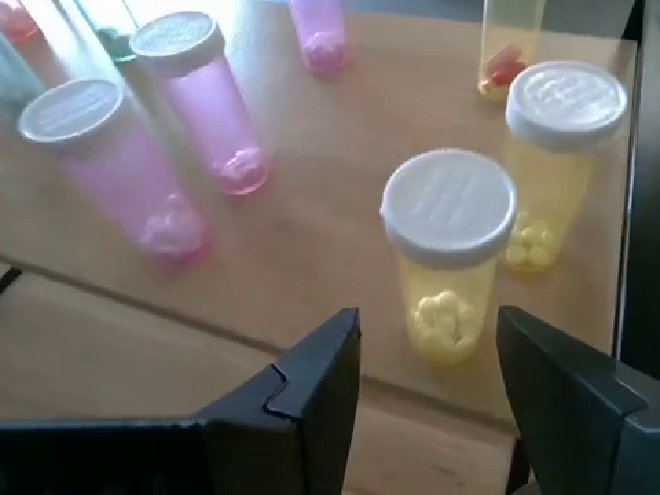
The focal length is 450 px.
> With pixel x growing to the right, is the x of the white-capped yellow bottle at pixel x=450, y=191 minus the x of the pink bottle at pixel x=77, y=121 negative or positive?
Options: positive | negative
positive
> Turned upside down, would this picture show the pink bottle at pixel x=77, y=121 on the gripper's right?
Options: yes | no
yes
